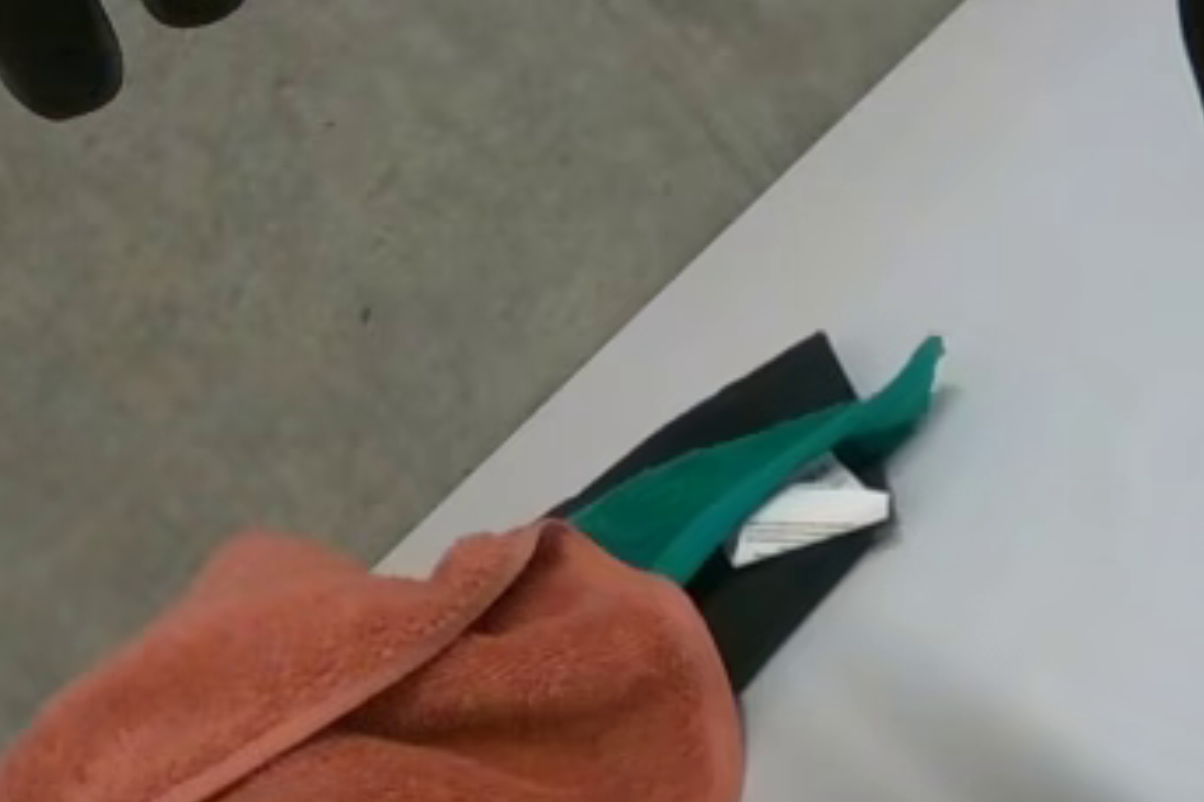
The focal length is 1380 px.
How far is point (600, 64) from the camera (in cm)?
71.3
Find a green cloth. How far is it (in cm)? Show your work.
Location: (673, 513)
Opposite edges: (614, 552), (930, 394)
Size in pixels = sqrt((930 - 614)^2 + (552 - 394)^2) = 353 px
True size ≈ 11.1 cm
Distance from the camera = focal length * true size / size in pixels = 1380 * 11.1 / 353 = 43.4 cm
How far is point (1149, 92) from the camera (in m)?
0.51
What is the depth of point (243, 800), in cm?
32.9
